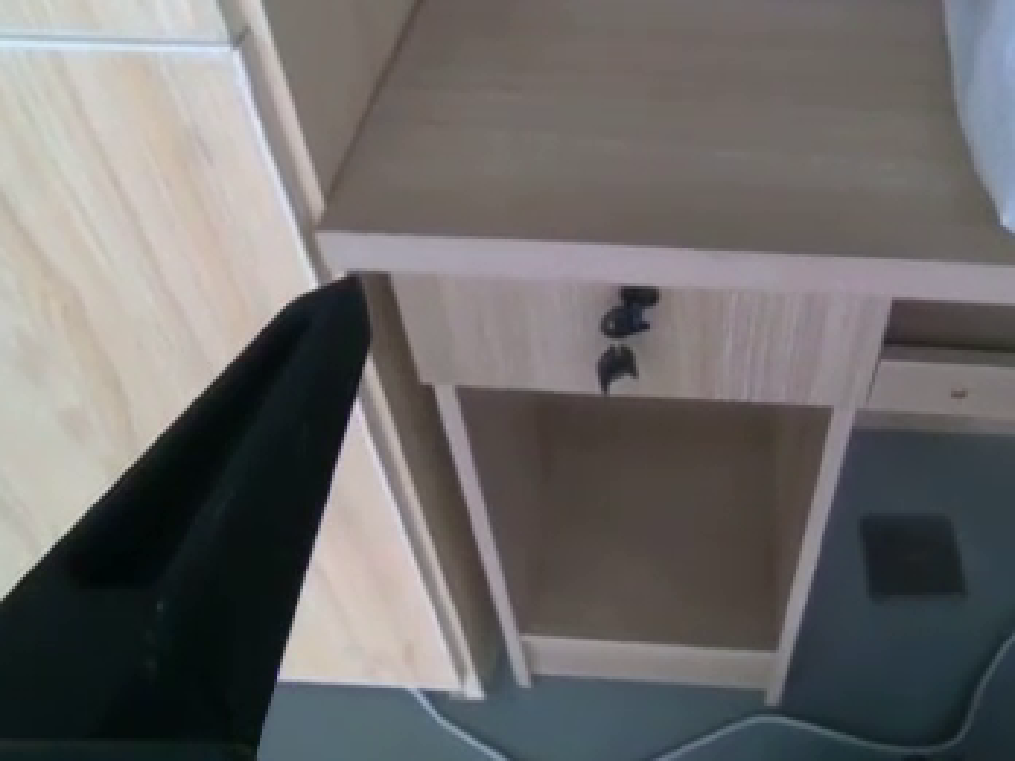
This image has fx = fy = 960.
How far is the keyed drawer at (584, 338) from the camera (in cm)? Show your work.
Physical size ≈ 28.3 cm
Endpoints: (407, 330), (876, 352)
Size in pixels = √((876 − 407)² + (352 − 330)²) = 470 px
Depth = focal length × physical size / size in pixels = 960 × 28.3 / 470 = 57.8 cm
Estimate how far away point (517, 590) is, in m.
0.911
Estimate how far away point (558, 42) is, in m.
0.624
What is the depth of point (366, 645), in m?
0.911
